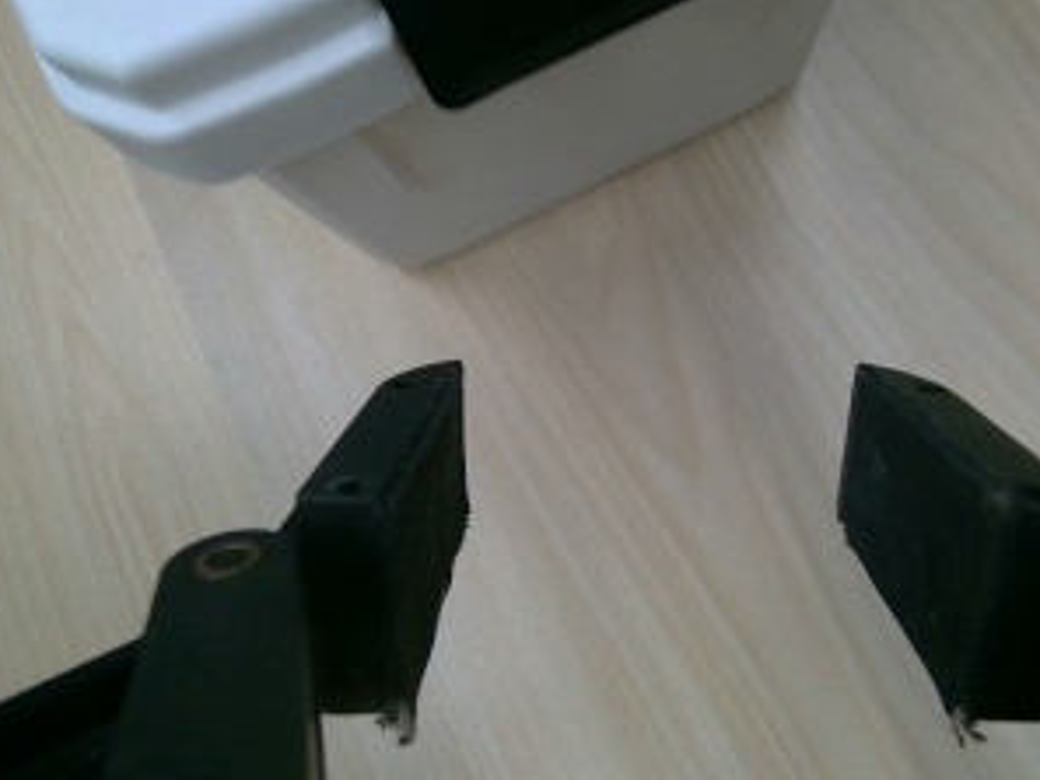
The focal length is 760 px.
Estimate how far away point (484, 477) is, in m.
0.246
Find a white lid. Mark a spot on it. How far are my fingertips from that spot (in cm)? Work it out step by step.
Where the fingertips would meet: at (640, 404), depth: about 11.2 cm
White lid: at (218, 50), depth: about 11.6 cm
Ahead = object depth - fingertip depth = 11.6 - 11.2 = 0.4 cm
Right of the fingertips: about -6.4 cm
Down from the fingertips: about -5.4 cm
Total distance = sqrt(ahead^2 + right^2 + down^2) = sqrt(0.4^2 + (-6.4)^2 + (-5.4)^2) = 8.4 cm
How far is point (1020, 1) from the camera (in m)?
0.255
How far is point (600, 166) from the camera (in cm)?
23.8
